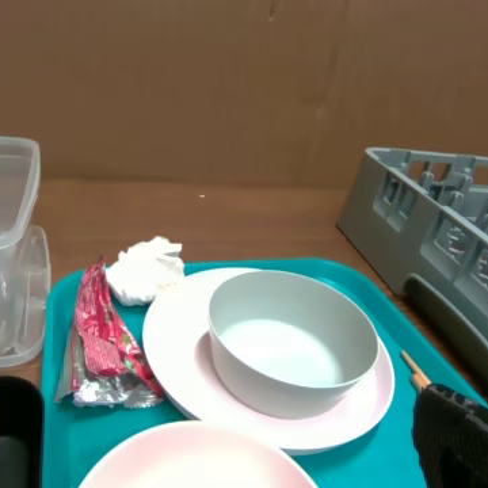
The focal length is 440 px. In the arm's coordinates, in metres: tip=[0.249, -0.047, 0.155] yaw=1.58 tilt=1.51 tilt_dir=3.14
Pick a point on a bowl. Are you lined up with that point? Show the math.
Bowl: at (293, 334)
Spot straight below the gripper: below the image
Gap right in the image ~ 0.095 m
Gap up in the image ~ 0.212 m
Image right, in the arm's axes = (cos(yaw), sin(yaw)) = (cos(1.58), sin(1.58)) = (-0.009, 1.000)
Image up, in the arm's axes = (-sin(yaw), cos(yaw)) = (-1.000, -0.009)
Move = gap right * image right + gap up * image up = 0.095 * (-0.009, 1.000) + 0.212 * (-1.000, -0.009) = (-0.213, 0.093) m
New position = tip + move = (0.249, -0.047) + (-0.213, 0.093) = (0.036, 0.046) m
Length of the move = sqrt((-0.213)**2 + 0.093**2) = 0.232 m
Lined up (within 0.02 m)? 0.232 >= 0.02, so no
